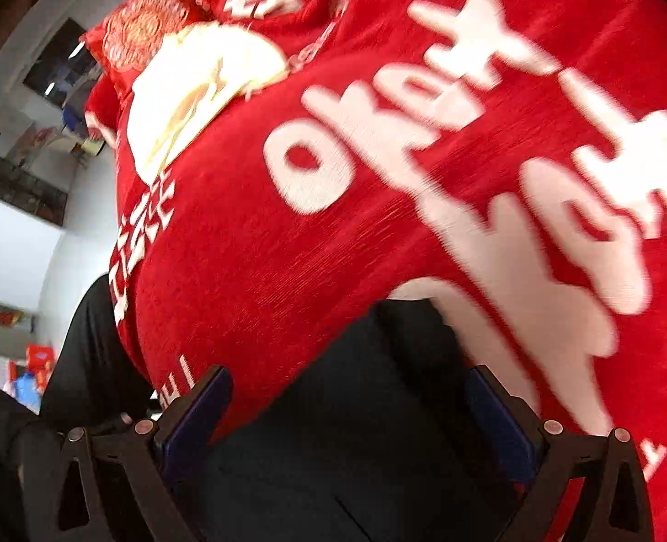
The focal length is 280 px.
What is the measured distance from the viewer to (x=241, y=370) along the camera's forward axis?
0.173m

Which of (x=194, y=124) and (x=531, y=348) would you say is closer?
(x=531, y=348)

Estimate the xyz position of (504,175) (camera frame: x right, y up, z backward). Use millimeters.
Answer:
(115, 67, -160)

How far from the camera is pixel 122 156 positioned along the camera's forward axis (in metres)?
0.413

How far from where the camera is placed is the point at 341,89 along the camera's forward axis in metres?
0.249

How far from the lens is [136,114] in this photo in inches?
15.47

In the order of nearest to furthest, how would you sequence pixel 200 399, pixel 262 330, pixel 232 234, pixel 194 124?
pixel 200 399
pixel 262 330
pixel 232 234
pixel 194 124

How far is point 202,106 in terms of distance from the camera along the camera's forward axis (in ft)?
1.140

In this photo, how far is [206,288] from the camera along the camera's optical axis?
204mm

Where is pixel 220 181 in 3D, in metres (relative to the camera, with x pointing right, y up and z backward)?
(-0.107, 0.084, -0.242)

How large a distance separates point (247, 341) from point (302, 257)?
2.62 inches

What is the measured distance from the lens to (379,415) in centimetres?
11.7

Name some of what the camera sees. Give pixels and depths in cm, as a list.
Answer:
- black fabric [346, 431]: 12.0 cm

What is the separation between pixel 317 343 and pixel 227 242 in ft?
0.361

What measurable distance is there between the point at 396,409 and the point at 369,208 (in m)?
0.122

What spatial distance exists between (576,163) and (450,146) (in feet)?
0.345

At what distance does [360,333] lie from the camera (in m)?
0.132

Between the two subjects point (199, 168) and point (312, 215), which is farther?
point (199, 168)
